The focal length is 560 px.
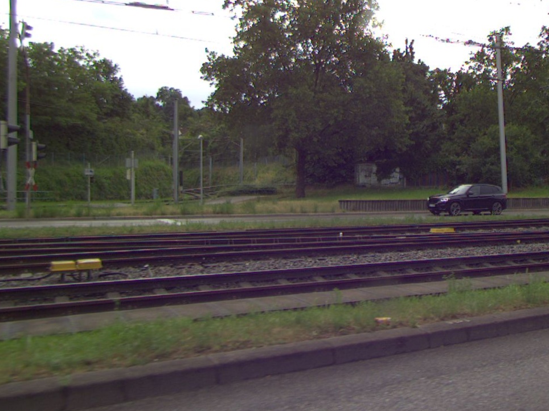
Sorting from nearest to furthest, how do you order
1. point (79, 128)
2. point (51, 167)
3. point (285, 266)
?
point (285, 266)
point (51, 167)
point (79, 128)

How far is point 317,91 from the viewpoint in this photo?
36696 mm

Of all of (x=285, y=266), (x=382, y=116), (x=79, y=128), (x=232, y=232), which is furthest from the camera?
(x=79, y=128)

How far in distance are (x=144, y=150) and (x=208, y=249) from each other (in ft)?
233

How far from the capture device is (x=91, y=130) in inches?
2457

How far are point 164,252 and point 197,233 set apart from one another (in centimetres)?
461

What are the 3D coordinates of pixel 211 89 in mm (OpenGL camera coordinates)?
(-4125, 7447, -37832)

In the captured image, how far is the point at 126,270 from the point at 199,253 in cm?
196

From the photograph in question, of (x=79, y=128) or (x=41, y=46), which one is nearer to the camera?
(x=41, y=46)

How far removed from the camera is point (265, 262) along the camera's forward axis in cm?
1091

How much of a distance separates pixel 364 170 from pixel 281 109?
1206cm

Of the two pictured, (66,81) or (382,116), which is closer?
(382,116)

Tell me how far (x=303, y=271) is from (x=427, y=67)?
179ft

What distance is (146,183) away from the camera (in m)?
71.7

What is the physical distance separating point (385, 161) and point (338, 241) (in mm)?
30677

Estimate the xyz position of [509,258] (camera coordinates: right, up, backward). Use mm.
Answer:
(4951, -1083, -11376)

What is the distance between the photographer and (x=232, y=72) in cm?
3665

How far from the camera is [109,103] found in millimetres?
70249

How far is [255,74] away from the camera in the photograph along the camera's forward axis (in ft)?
147

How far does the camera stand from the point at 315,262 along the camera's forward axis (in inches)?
386

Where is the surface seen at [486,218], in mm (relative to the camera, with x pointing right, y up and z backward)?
(8617, -527, -21968)

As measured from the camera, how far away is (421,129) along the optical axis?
41.7 m

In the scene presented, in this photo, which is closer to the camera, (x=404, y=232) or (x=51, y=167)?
(x=404, y=232)
